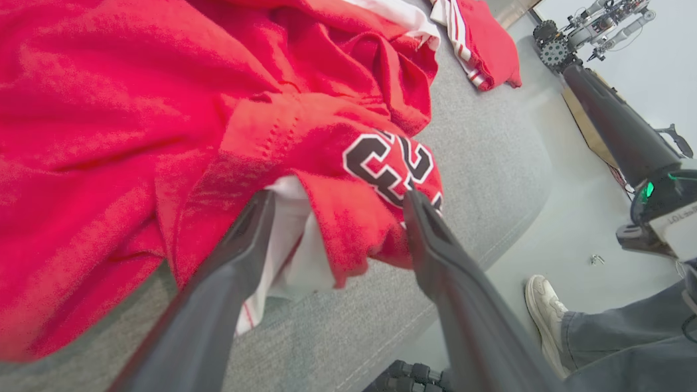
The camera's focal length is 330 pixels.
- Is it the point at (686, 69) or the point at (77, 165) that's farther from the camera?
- The point at (686, 69)
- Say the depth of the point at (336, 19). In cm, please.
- Roughly 16.5 cm
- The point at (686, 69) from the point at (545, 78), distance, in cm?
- Roughly 111.0 cm
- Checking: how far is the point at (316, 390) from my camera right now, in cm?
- Roughly 13.2 cm
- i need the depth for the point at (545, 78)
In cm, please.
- Roughly 236.5 cm
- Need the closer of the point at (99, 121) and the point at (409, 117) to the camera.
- The point at (99, 121)
